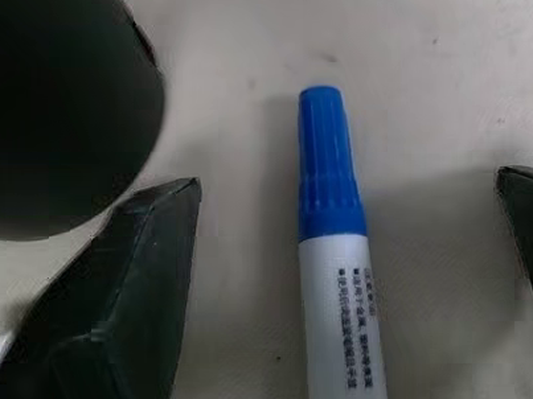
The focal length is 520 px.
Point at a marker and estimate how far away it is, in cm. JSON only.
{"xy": [348, 395], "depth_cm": 8.6}
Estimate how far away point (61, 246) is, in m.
0.114
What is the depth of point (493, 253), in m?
0.103
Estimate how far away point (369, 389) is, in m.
0.087
